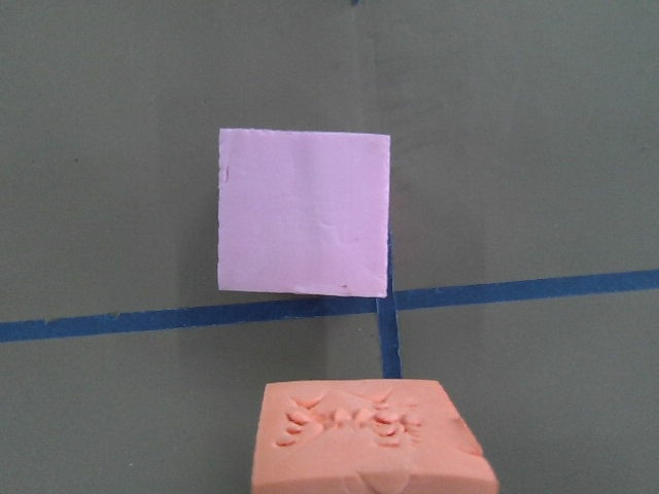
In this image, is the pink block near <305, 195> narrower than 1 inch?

no

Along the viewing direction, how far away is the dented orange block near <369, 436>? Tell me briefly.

Roughly 5.2 inches from the viewpoint.

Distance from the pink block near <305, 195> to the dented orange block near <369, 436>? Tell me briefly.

Estimated: 3.4 inches.

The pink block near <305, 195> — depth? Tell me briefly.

It's roughly 6.9 inches from the lens.

